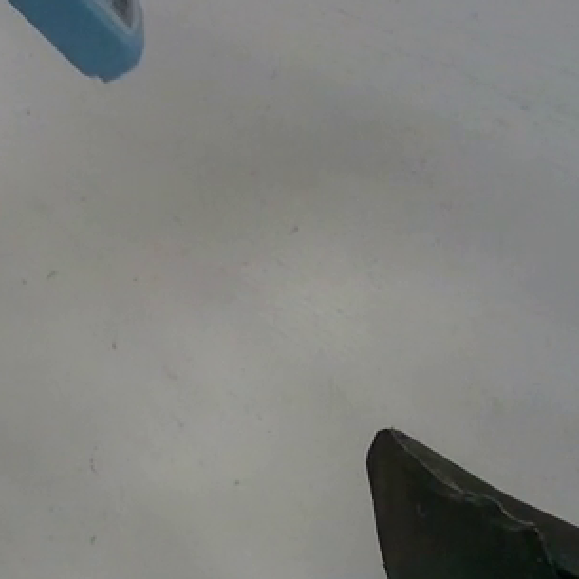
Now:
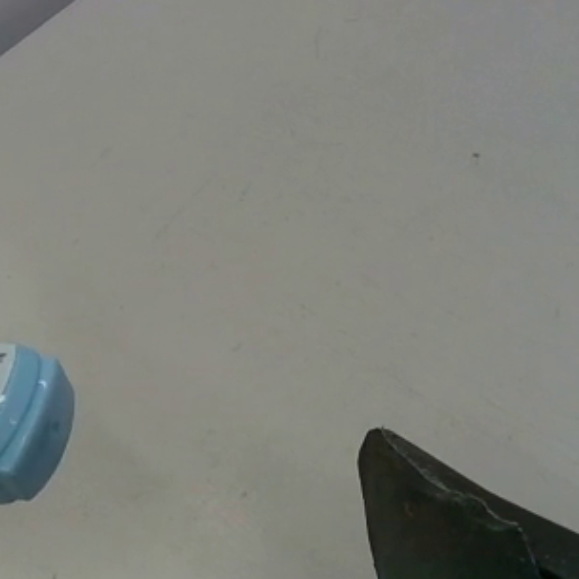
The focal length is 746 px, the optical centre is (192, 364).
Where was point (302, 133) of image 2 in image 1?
out of view
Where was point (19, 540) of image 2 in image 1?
[77, 319]
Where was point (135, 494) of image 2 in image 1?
[183, 255]
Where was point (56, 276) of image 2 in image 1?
hidden
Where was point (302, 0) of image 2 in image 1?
out of view
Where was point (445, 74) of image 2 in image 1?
out of view
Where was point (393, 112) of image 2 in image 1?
out of view
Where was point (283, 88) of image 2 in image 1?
out of view
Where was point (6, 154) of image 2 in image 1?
out of view
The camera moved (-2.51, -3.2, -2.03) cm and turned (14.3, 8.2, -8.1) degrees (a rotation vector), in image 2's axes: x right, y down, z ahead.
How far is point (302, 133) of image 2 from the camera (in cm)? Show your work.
Match in image 1: out of view, so can't triangulate
Estimated depth ≈ 49.7 cm
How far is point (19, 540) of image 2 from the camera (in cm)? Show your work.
Match in image 1: (77, 319)
Lens distortion: small
With the camera's turn undone = (77, 319) rotated by (-14.3, -8.2, 8.1) degrees = (-44, 484)
Parallax in x = -44 - 19 = -63 px
Pixels from centre = -44 - 192 = -236 px
Depth = (focal length * move right - pixels from centre * move ahead) / parallax = (746 * (-2.51) - (-236) * (-2.03)) / (-63) = (-1872.46 - 479.08) / (-63) = -2351.54 / (-63) = 37.3 cm
